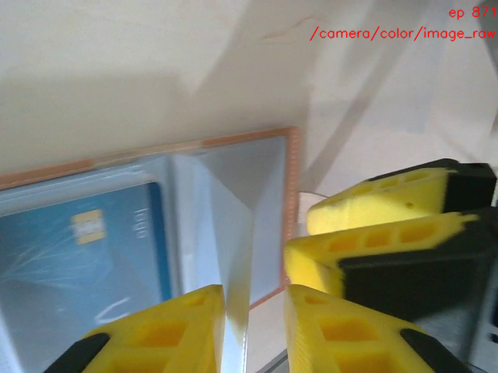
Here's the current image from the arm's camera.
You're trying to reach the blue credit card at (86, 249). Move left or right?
left
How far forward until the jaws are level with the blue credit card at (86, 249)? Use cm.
1.2 cm
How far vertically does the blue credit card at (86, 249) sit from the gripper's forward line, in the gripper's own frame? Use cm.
up by 0.9 cm
